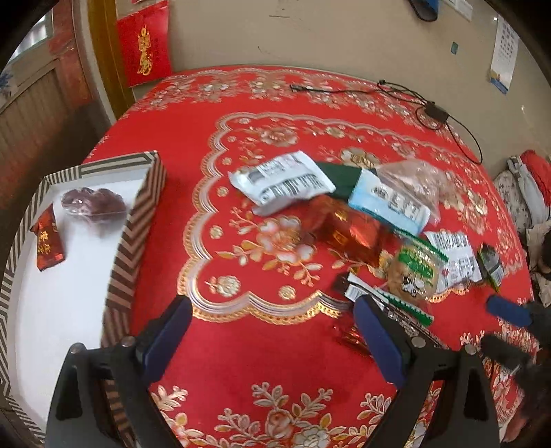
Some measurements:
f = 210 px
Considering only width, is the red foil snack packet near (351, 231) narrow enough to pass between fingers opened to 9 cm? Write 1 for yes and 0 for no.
1
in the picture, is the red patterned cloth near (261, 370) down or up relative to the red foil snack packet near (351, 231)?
down
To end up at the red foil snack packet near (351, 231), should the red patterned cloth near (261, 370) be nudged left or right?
right
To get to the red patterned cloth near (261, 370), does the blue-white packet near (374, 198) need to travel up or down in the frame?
down
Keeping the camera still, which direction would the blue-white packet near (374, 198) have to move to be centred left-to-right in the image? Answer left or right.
left
